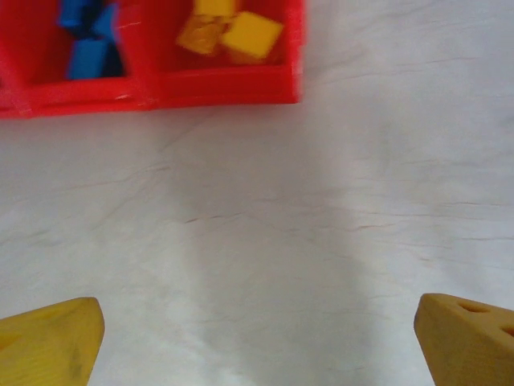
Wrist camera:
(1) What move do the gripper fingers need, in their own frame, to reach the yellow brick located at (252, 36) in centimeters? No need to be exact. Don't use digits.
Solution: Zero centimetres to the left, seven centimetres up, twenty-one centimetres forward.
